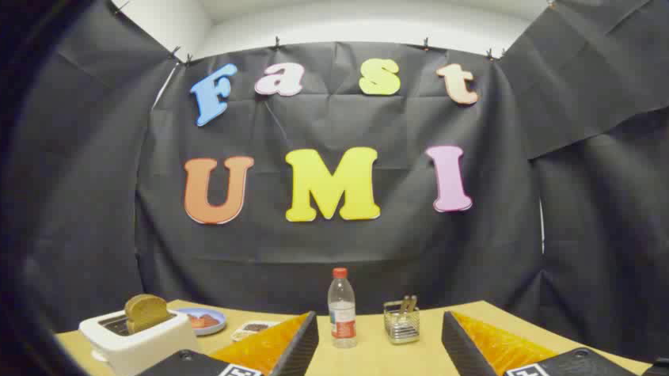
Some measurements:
- Depth estimate for the surface at x=430, y=355, please. (Unit: centimetres) No need to be exact.
- The surface at x=430, y=355 sits about 40cm away.
- Which one is farther, camera-wise: the wooden table seen at x=382, y=370 or the surface at x=456, y=299?
- The surface at x=456, y=299 is more distant.
- Verify: the small blue plate seen at x=203, y=320 has smaller depth from the camera than the surface at x=320, y=197.
- yes
- Report the point-to-point distance between the wooden table seen at x=382, y=370 and the small blue plate seen at x=203, y=320. (Unit: centimetres) No need to be exact.
- Estimated: 53cm.
- How do the surface at x=202, y=262 and the surface at x=324, y=55 compare, which is closer to the camera?
- The surface at x=202, y=262 is nearer the lens.
- How far away does the surface at x=363, y=212 sit from the point where this was shot? (Unit: centimetres) No need to be exact.
- Roughly 97cm from the viewpoint.
- Depth to the surface at x=564, y=240, please. (Unit: centimetres) No need to be exact.
- The depth is 69cm.
